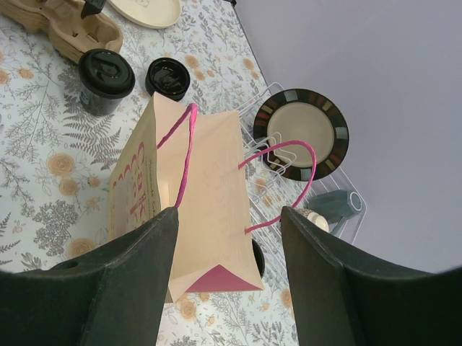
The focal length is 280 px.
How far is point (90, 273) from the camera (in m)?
0.063
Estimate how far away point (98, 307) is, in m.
0.062
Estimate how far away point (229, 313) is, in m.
0.542
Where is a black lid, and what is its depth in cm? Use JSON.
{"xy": [106, 73], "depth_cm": 45.0}
